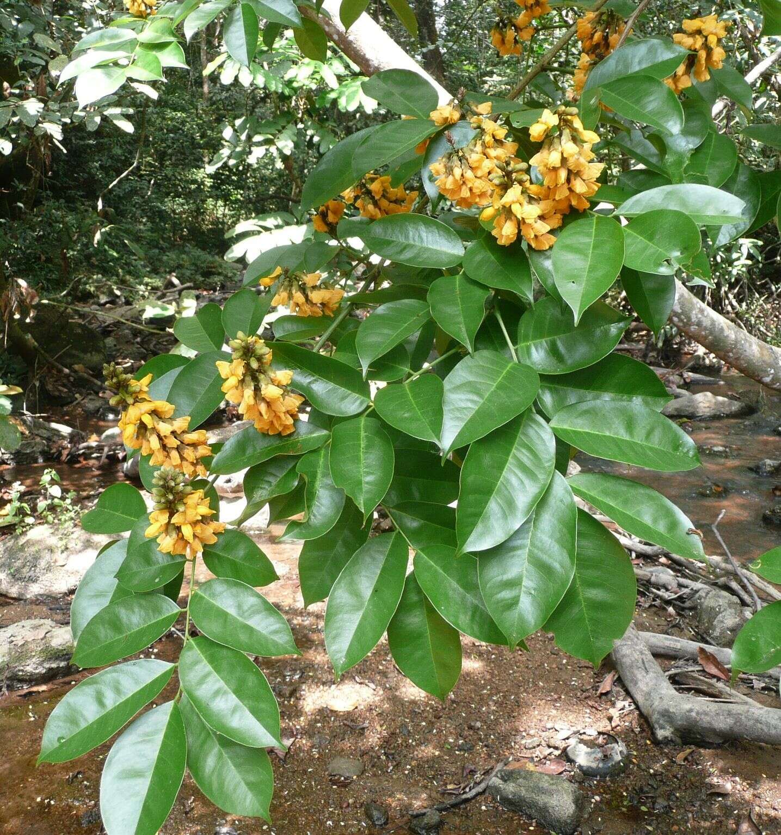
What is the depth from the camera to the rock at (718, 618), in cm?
296.3
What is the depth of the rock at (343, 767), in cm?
225.0
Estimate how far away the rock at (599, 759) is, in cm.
221.1
